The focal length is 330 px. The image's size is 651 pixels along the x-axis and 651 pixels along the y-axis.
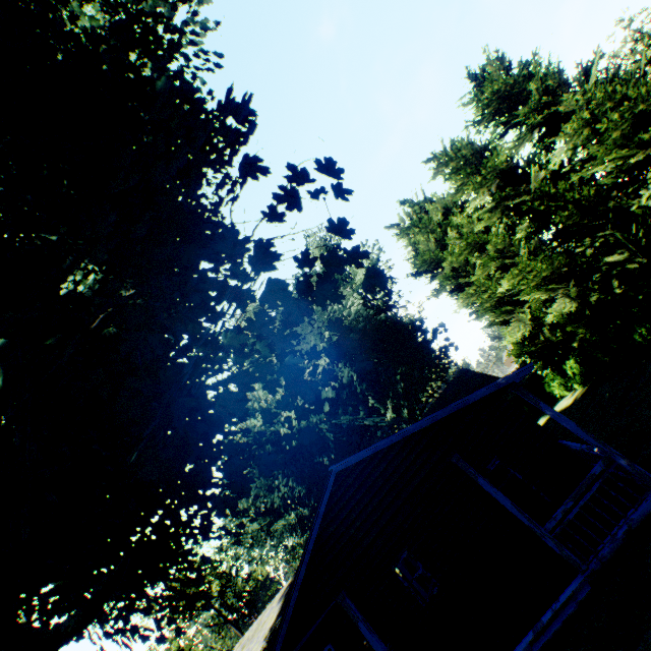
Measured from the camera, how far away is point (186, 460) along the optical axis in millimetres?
4645

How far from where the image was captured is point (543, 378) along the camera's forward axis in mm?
25312

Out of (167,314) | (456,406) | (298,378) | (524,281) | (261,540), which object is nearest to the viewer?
(167,314)

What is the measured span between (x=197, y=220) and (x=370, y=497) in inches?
339

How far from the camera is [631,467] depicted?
7398mm

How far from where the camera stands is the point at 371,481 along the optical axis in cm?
946

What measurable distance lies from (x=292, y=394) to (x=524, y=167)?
22.0 meters

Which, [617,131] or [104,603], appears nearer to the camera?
[104,603]

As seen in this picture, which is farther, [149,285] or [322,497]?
[322,497]

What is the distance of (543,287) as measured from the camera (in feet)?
62.4

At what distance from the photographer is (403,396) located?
87.7ft

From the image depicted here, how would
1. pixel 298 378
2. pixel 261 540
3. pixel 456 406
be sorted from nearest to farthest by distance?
pixel 298 378 < pixel 456 406 < pixel 261 540

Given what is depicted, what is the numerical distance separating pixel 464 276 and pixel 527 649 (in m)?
22.9

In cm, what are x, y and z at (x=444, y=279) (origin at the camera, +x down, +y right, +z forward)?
(-372, 952, 2616)

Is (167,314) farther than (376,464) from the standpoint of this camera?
No

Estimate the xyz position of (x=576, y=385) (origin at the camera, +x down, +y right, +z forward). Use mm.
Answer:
(3922, 16526, 21453)

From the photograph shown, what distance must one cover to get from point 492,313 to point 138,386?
25.1 m

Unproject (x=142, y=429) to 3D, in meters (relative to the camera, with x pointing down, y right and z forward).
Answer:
(2.21, -3.87, 6.90)

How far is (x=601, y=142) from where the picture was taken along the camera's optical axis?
36.6 ft

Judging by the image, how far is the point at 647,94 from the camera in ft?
32.6

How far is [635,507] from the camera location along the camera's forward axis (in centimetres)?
726

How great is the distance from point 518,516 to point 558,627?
2048 millimetres

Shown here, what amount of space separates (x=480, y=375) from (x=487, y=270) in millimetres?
9290
